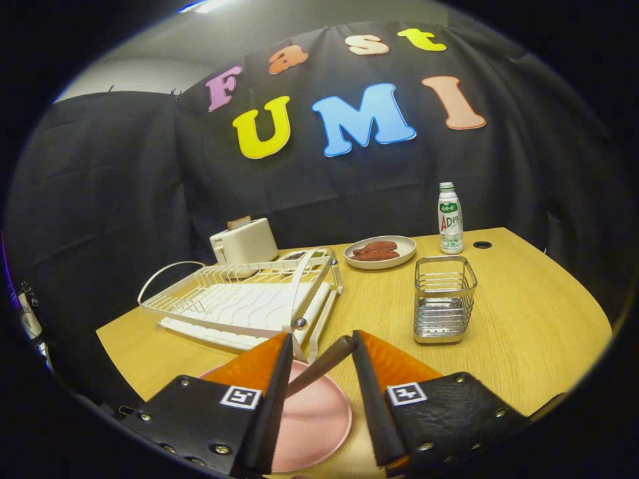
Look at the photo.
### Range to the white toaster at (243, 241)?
610 mm

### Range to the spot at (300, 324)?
221 mm

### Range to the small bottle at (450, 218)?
437 mm

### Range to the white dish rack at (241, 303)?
433 mm

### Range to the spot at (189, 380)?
62 mm

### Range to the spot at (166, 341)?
300 mm

